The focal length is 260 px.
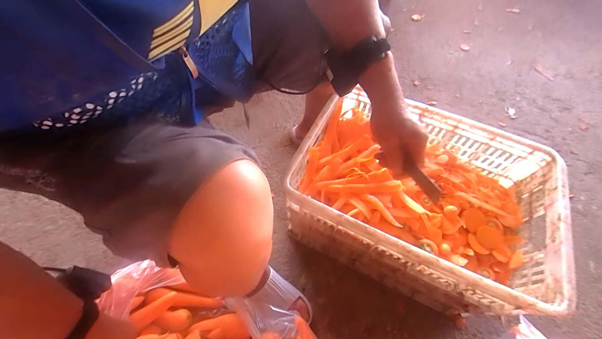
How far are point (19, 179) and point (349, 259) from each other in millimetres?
637

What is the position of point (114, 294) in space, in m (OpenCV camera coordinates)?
(-0.403, 0.270, 0.552)

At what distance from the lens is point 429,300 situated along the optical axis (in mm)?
654

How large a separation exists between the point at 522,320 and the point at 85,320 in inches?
35.11

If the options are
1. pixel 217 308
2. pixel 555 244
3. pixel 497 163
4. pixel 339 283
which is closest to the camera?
pixel 555 244

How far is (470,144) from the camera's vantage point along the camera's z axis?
73.2 centimetres

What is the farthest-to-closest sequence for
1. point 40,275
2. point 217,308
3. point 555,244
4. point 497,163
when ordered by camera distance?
point 497,163 > point 217,308 > point 555,244 > point 40,275

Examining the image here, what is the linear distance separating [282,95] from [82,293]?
89.7 centimetres

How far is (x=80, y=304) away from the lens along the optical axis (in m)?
0.375

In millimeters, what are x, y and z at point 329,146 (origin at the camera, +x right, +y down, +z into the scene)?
(73, -57, 649)

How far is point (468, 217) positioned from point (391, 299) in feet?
0.944

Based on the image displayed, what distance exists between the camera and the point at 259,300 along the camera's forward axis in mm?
587

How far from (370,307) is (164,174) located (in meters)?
0.644

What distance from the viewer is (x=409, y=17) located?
193.5cm

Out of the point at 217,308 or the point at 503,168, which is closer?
the point at 217,308

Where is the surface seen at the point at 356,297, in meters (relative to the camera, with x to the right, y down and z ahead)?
(0.146, 0.337, 0.674)

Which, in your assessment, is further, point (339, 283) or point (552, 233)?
point (339, 283)

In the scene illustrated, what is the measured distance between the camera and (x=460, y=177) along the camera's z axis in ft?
2.294

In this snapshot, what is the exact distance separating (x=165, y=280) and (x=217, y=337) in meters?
0.178

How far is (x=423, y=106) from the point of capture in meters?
0.681

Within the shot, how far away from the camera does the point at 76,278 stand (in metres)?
0.397

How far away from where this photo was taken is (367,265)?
0.653m

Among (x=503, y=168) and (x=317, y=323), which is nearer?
(x=317, y=323)
